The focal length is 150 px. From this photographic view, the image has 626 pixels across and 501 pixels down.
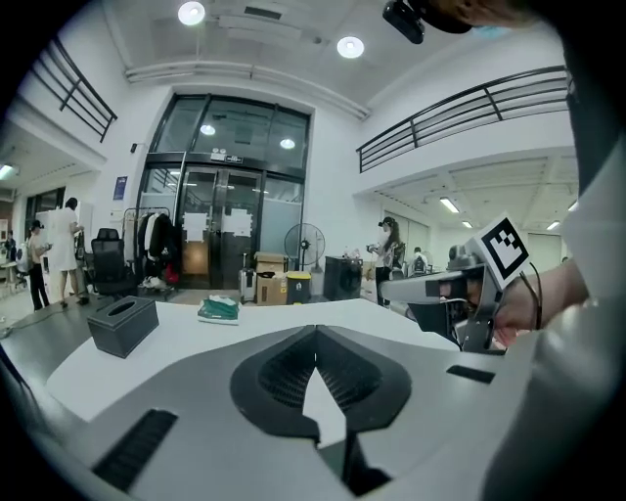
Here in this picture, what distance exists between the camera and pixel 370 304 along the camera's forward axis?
792mm

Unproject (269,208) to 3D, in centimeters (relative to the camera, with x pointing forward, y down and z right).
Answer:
(300.1, -95.1, -91.1)

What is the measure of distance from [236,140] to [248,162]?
2.395 feet

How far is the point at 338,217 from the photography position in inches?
130.47

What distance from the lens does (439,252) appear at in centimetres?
498.5

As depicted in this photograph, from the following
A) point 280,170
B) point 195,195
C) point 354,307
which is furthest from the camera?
point 280,170

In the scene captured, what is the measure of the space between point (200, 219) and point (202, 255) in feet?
2.328

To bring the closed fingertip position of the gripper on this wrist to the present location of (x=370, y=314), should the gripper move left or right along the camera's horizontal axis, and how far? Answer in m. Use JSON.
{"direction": "right", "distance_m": 0.275}

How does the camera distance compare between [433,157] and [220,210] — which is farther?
[220,210]

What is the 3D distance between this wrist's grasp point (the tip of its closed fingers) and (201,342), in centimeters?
46.1

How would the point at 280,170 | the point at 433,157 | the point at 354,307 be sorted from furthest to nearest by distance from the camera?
the point at 280,170 → the point at 433,157 → the point at 354,307

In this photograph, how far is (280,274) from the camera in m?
2.380

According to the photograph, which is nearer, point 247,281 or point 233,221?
point 247,281

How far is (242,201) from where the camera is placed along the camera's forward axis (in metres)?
2.734

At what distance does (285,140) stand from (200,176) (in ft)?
6.918

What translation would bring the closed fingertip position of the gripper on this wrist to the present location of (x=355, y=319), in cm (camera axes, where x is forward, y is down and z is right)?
(50.5, 24.2, 18.6)

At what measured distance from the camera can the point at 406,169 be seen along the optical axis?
2.130 metres

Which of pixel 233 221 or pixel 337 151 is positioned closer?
pixel 233 221

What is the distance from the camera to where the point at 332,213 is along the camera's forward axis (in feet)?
10.628

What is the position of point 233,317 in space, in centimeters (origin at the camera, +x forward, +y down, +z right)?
(46.9, 23.0, -28.3)

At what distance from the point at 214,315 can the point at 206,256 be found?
2.702m

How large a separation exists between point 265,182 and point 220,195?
0.961 m

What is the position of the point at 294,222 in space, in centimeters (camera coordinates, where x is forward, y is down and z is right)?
(325.0, -69.4, -39.0)

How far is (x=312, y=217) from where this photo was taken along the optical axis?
10.059 ft

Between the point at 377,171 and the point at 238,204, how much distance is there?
297.0cm

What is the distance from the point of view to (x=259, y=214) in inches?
113.80

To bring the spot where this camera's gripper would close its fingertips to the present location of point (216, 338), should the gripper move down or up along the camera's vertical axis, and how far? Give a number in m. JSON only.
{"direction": "down", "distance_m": 0.215}
